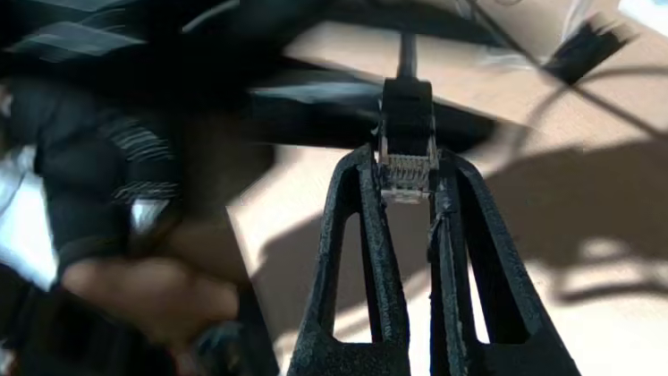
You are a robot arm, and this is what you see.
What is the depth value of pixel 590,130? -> 16.2 in
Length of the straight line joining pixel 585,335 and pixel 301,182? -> 12.5 in
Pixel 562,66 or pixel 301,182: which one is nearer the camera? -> pixel 562,66
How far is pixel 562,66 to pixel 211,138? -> 14.3 in
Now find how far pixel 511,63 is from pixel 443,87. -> 2.5 in
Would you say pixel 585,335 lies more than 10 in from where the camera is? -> yes
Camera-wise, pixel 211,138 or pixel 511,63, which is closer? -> pixel 211,138
